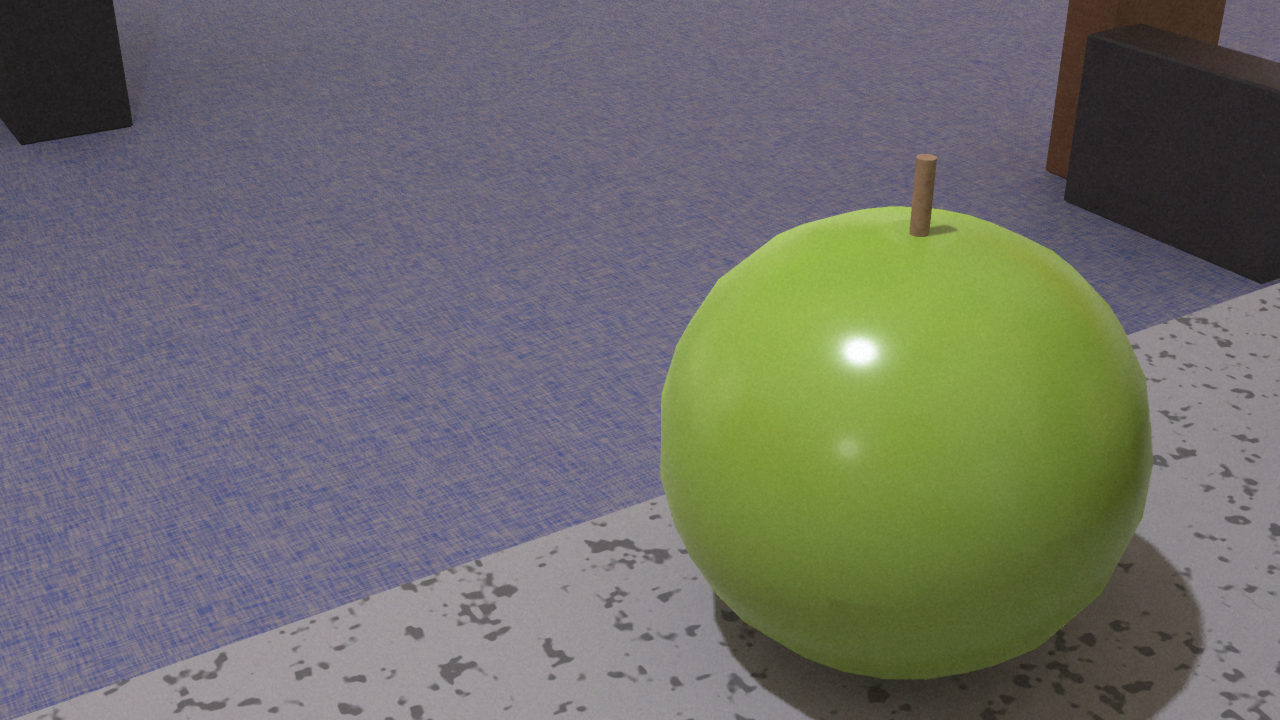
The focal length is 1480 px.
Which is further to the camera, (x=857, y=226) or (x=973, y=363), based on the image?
(x=857, y=226)

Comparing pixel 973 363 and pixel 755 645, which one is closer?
pixel 973 363

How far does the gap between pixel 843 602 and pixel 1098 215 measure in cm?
221.8

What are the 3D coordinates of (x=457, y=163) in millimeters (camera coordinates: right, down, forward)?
(-304, -327, 2465)

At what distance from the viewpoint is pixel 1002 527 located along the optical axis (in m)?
0.171

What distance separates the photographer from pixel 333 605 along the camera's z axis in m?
1.401

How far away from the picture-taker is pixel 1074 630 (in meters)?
0.213

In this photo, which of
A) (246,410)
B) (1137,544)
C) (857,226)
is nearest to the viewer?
(857,226)

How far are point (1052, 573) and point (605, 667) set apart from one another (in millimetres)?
64

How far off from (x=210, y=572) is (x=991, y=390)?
137.2 cm

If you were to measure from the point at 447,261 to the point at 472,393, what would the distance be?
0.394 m

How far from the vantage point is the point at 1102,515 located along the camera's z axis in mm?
177

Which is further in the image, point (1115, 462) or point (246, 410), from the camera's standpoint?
point (246, 410)

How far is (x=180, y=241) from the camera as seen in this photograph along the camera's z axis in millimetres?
2170

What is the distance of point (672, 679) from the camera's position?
7.99 inches

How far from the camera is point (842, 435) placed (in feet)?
0.562

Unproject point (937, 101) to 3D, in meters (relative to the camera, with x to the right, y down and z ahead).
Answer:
(0.557, -0.484, 2.769)

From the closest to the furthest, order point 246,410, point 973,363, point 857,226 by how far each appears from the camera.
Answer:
1. point 973,363
2. point 857,226
3. point 246,410

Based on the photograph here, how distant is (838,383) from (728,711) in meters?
0.052

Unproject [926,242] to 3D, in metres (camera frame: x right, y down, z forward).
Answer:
(0.036, -0.015, 0.185)

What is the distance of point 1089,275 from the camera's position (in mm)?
2076

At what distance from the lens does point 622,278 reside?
206.1 centimetres

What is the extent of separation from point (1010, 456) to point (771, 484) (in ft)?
0.091
